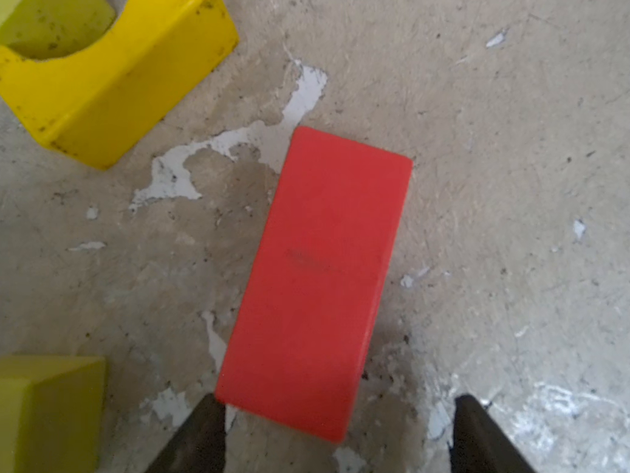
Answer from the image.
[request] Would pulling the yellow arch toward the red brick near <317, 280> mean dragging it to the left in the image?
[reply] No
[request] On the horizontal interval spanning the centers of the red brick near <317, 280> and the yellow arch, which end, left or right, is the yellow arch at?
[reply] Left
